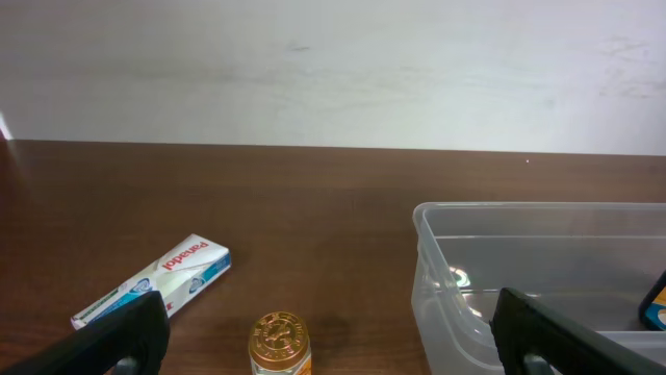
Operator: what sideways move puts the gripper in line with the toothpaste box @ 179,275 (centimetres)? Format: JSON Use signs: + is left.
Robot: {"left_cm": 13.8}
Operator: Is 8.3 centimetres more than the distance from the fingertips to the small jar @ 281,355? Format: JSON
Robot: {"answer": false}
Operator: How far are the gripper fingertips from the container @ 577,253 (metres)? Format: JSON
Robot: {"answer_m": 0.317}
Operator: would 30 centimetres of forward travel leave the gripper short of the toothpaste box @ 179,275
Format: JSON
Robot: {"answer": false}
